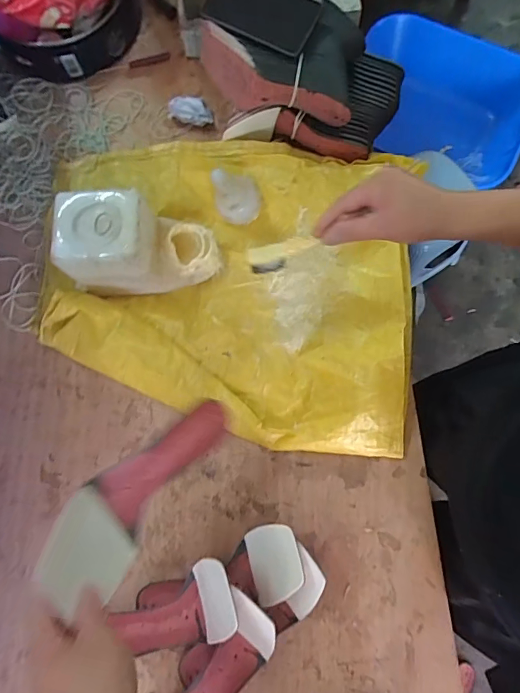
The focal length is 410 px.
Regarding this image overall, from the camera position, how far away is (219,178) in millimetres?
529

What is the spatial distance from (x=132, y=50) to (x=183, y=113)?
0.618ft

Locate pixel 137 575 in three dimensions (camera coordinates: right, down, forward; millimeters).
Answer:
(-164, 305, 552)

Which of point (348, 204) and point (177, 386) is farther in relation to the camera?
point (177, 386)

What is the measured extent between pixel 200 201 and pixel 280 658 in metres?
0.65

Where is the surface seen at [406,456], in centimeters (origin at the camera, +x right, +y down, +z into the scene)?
(20.4, 15.3, 57.7)

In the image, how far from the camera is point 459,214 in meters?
0.37

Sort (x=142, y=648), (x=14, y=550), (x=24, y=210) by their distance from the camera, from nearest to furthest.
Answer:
(x=142, y=648) → (x=14, y=550) → (x=24, y=210)

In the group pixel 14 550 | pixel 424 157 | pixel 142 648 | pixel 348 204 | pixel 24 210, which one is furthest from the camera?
pixel 424 157

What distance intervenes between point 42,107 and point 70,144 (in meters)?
0.10

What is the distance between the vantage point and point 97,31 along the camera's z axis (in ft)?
2.27

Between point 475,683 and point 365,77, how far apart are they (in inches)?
60.29

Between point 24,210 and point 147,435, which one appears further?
point 24,210

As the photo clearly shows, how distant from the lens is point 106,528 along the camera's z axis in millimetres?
409

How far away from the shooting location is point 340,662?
52.5cm

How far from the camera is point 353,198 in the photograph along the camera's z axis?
1.287 feet

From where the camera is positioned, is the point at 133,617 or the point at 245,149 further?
the point at 245,149

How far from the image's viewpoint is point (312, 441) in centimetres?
55.8

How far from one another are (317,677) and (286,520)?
0.19 meters

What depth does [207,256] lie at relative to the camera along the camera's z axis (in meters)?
0.60

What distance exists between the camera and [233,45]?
1.798 ft

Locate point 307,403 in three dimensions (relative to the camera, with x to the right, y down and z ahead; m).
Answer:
(0.067, 0.080, 0.582)

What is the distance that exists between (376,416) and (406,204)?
10.99 inches
